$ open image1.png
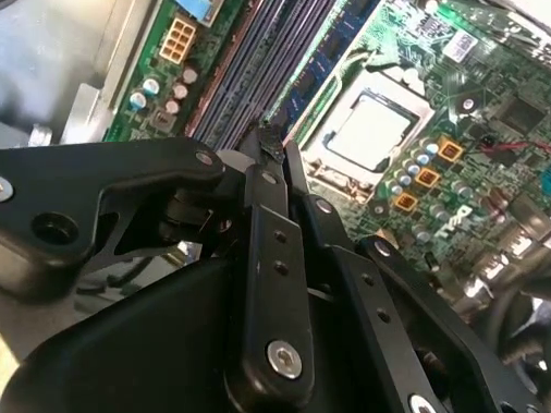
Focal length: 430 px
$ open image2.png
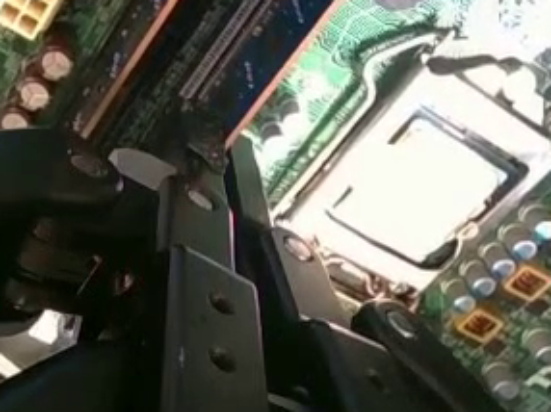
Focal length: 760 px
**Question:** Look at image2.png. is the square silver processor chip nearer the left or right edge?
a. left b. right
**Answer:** b. right

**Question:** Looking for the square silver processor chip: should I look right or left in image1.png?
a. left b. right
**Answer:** b. right

